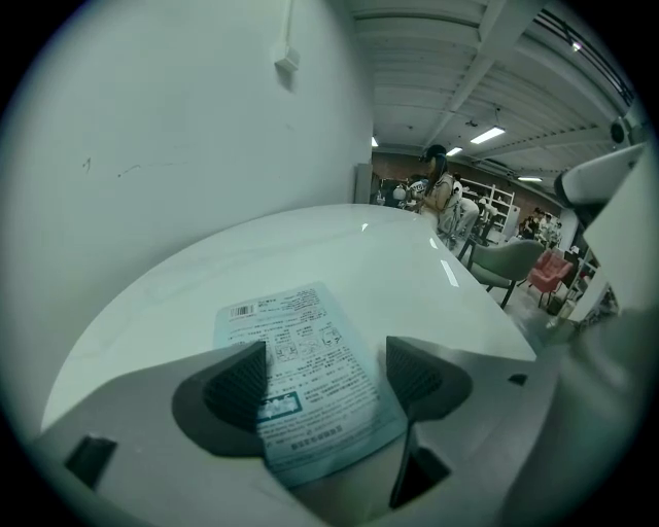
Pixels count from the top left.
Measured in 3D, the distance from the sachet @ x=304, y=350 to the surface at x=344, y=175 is 123.5 centimetres.
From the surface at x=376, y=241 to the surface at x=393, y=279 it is 14.0 centimetres.
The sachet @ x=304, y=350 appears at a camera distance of 10.9 centimetres.
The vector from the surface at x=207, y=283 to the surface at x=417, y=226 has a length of 56.3 centimetres.
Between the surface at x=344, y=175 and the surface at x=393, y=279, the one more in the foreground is the surface at x=393, y=279.
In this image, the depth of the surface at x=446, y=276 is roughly 21.2 centimetres.
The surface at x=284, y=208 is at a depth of 56.9 centimetres.
